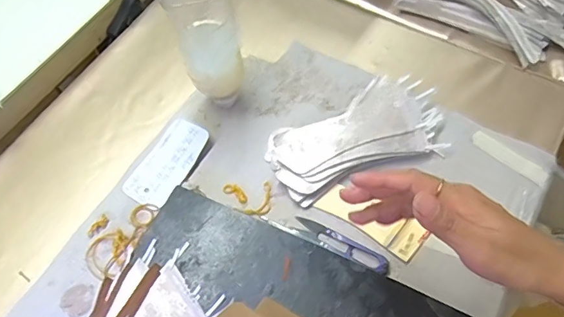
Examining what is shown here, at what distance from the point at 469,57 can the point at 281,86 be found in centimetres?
23.9

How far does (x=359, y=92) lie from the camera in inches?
22.06

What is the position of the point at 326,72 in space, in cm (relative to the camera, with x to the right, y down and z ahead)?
(5.3, -10.2, 57.4)

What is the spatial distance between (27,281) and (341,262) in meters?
0.304

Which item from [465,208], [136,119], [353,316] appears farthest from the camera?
[136,119]

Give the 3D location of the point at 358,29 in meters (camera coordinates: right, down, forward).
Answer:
(0.098, -0.164, 0.612)

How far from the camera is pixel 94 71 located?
0.587 metres

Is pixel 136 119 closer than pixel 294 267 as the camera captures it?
No

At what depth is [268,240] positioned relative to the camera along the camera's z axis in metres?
0.458

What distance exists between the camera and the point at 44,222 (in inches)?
19.35

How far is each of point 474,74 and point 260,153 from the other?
0.285 m

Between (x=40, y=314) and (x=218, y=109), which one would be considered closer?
(x=40, y=314)

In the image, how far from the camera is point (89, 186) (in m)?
0.511

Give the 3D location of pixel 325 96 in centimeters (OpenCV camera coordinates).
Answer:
(5.1, -7.2, 56.3)

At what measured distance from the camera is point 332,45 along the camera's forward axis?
0.595 meters

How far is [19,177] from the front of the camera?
0.517 metres

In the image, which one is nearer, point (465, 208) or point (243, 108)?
point (465, 208)

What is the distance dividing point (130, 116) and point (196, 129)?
0.284ft

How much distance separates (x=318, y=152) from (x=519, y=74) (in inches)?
10.77

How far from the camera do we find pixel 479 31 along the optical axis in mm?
602

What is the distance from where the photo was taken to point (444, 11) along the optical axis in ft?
1.995

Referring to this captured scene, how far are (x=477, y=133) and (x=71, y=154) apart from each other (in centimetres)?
44.9

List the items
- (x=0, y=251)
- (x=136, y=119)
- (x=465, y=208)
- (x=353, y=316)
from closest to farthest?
(x=465, y=208)
(x=353, y=316)
(x=0, y=251)
(x=136, y=119)
